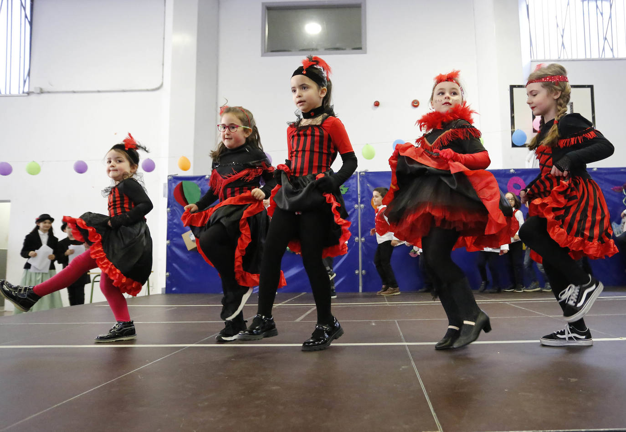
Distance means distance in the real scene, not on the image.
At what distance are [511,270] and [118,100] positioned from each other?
7282 mm

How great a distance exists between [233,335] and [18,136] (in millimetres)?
8293

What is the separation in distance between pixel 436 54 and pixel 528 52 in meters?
1.54

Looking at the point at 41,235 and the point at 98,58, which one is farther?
the point at 98,58

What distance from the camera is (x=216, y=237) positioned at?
248 cm

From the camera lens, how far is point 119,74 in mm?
8586

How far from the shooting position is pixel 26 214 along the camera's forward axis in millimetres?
8555

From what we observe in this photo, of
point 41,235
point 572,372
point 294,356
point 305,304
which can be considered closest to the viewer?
point 572,372

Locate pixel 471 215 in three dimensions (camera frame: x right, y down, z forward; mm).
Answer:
(666, -3, 1943)

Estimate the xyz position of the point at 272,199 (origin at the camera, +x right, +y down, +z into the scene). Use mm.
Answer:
(-206, -84, 2344)

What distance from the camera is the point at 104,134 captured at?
853 cm

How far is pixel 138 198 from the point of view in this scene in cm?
270

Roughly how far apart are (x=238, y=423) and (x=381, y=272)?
16.6ft

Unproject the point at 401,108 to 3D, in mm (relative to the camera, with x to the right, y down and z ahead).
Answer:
(1586, -1921, 8289)

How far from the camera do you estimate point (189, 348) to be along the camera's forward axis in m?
2.21

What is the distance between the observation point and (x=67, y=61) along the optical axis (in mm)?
8680

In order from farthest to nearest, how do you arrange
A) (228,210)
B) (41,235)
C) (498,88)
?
1. (498,88)
2. (41,235)
3. (228,210)

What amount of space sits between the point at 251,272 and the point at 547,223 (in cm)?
152

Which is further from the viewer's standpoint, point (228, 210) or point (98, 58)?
point (98, 58)

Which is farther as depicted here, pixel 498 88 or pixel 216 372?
pixel 498 88

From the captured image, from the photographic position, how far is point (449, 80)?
229cm

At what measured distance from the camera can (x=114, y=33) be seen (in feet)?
28.5

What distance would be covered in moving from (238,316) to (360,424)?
1536 millimetres
